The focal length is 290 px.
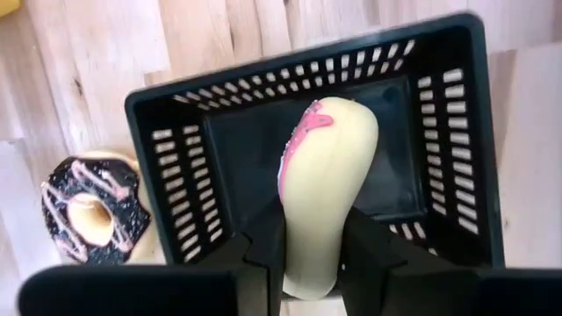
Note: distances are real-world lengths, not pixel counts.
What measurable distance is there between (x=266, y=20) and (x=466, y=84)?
11.5 centimetres

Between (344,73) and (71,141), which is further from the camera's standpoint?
(71,141)

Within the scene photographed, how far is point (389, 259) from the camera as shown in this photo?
0.06 m

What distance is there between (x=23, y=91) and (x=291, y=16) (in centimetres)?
20.4

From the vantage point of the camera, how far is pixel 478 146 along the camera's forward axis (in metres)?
0.12

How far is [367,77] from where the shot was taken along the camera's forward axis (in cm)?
15.5

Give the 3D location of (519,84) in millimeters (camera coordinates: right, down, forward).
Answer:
(130, -41, 154)

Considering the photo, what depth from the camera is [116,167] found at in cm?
17.7

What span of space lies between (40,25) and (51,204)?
0.12 metres

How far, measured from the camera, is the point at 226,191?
19.1cm

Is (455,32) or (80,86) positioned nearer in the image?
(455,32)

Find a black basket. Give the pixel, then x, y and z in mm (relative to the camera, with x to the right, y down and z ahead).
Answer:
[439,132], at (80, -14, 143)

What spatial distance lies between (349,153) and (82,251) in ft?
0.63

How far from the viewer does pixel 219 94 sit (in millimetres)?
147

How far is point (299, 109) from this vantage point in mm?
174

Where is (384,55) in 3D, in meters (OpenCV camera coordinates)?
(0.045, -0.046, 0.125)

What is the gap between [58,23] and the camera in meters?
0.20
